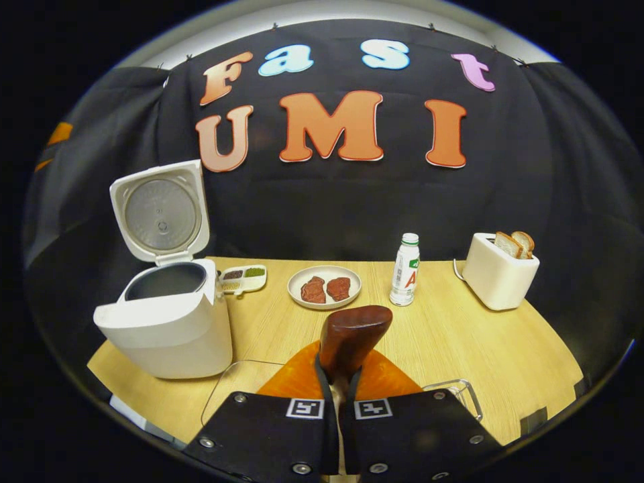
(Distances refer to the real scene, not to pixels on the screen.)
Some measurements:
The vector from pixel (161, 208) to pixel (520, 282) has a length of 88 centimetres.
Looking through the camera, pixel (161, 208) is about 41 centimetres away.
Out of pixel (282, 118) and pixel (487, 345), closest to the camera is pixel (487, 345).
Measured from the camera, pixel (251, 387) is 28 centimetres away.
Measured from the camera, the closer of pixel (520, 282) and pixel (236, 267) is pixel (520, 282).
